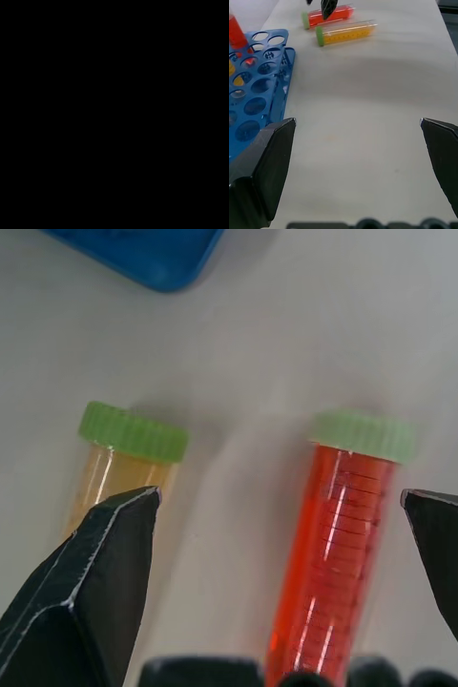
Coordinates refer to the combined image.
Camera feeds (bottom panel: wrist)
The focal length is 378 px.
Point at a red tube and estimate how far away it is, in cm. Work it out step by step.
Position in the image: (334, 543)
Endpoints: (293, 544), (371, 560)
Span in pixels = √((371 − 293)² + (560 − 544)²) = 80 px
Real span ≈ 2.8 cm
Depth = focal length × real span / span in pixels = 378 × 2.8 / 80 = 13.2 cm
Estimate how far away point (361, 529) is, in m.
0.13
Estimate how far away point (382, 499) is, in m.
0.13
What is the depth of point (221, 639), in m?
0.15
